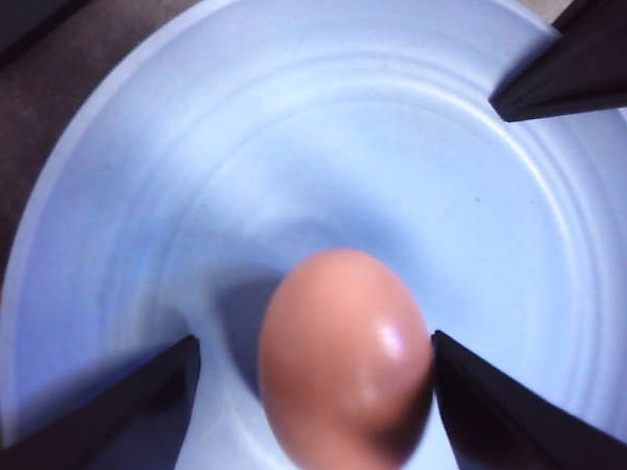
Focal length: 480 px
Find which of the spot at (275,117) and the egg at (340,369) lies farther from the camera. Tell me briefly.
The spot at (275,117), by depth.

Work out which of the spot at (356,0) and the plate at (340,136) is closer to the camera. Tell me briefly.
The spot at (356,0) is nearer the lens.

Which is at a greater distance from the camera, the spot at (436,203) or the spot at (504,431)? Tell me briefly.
It's the spot at (436,203).

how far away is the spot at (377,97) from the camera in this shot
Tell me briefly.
Close to 6.0 in.

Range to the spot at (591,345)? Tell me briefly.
6.5 in, roughly.

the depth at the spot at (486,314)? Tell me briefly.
The spot at (486,314) sits about 6.5 in away.

